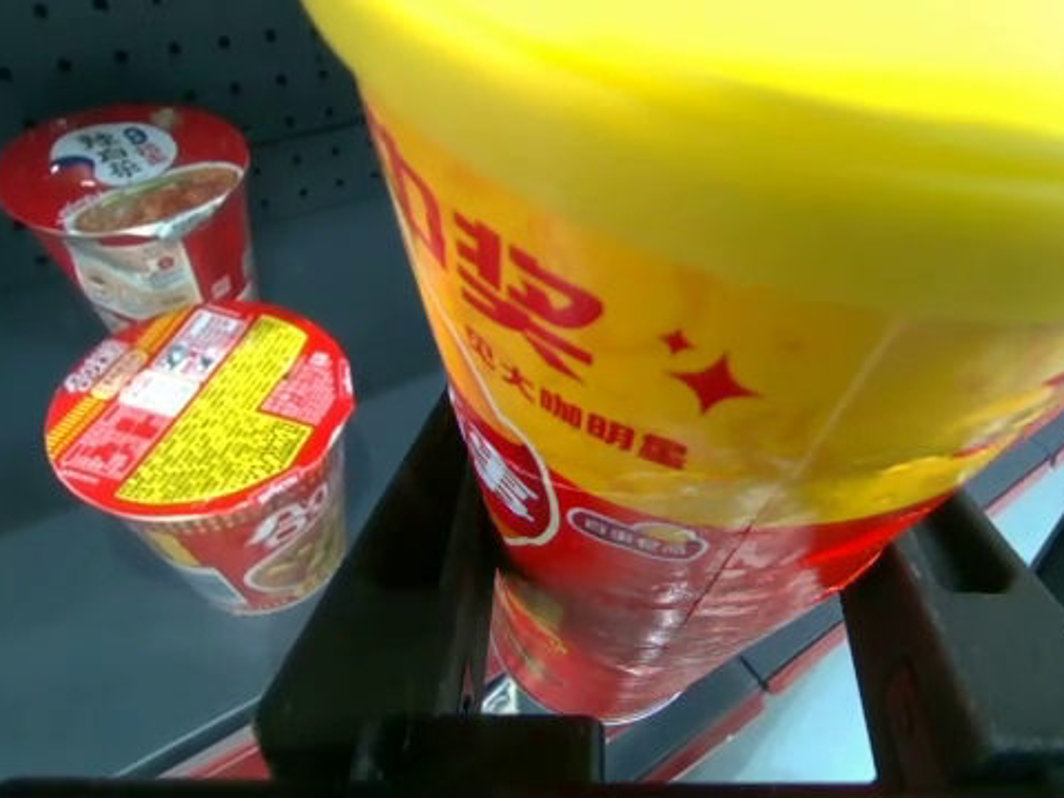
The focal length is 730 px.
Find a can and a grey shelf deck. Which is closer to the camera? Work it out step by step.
Can: at (202, 406), depth ≈ 23.6 cm
Grey shelf deck: at (89, 668), depth ≈ 27.5 cm
Comparison: 23.6 < 27.5
Answer: can
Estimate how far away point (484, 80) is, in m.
0.037
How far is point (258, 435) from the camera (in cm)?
23.2
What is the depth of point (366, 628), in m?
0.074
